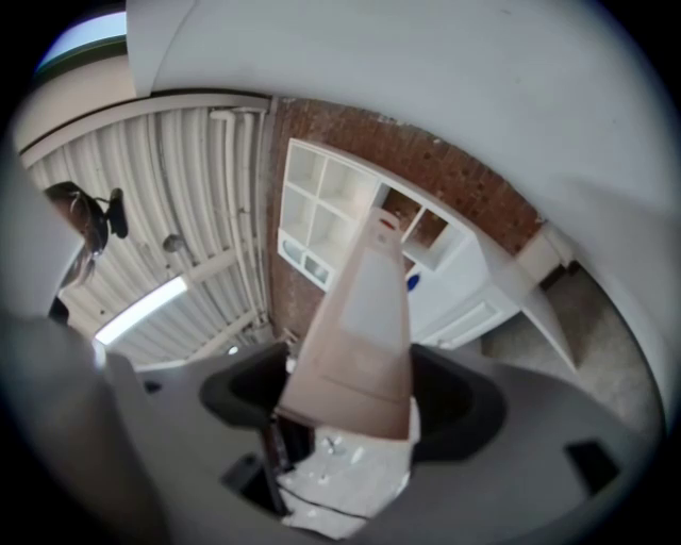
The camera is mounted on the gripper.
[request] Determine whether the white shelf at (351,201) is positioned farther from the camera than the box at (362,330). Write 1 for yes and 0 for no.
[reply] 1
